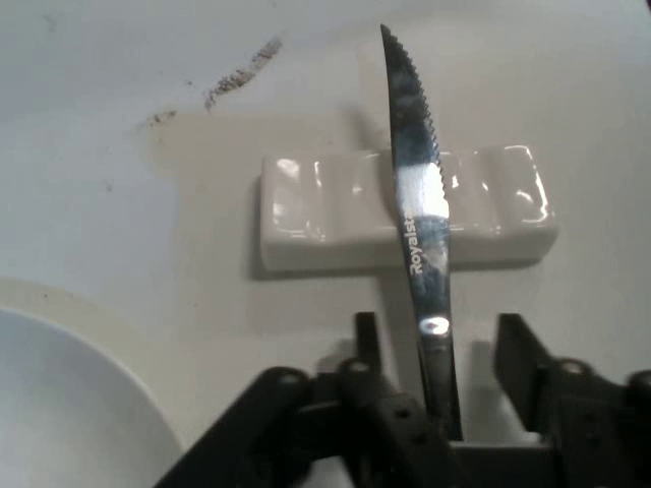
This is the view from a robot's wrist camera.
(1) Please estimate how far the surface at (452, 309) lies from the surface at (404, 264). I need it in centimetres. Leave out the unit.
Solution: 3
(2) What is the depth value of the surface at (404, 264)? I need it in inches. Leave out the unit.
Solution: 8
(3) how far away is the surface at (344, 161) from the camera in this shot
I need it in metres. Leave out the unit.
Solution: 0.23
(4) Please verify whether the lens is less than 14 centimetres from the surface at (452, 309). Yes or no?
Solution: no
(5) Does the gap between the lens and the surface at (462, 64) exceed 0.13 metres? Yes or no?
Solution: yes
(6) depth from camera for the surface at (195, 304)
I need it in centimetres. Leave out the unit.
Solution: 22
